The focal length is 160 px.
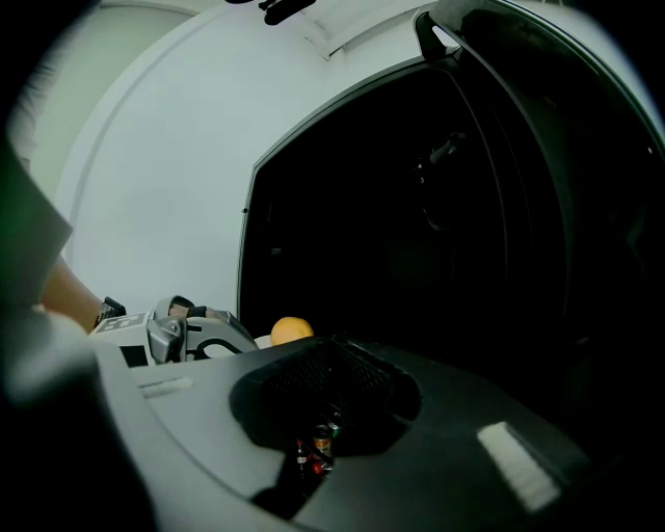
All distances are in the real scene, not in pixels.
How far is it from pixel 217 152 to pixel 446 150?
65.2cm

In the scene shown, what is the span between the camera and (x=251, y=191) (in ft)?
0.85

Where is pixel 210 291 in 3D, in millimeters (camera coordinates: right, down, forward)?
(-389, 89, 419)

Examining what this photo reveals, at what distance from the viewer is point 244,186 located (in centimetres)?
49.1

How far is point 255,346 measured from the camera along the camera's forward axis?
0.554ft

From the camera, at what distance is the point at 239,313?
250 millimetres

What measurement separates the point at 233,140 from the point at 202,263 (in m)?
0.46

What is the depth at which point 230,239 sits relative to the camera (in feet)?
1.53

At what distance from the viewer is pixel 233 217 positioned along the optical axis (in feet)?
1.55

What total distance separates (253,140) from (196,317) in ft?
2.20

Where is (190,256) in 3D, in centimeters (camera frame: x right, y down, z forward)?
(-43.2, -2.2, 37.9)

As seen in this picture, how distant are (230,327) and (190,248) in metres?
0.40

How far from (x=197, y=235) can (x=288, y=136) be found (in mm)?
419

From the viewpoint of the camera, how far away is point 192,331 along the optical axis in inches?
4.99

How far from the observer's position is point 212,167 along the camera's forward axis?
402 millimetres

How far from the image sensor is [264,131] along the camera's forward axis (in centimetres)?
51.5

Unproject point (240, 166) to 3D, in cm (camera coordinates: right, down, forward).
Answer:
(-33.9, -35.4, 47.2)

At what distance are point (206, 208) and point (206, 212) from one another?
14mm

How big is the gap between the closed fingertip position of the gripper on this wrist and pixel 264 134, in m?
0.78
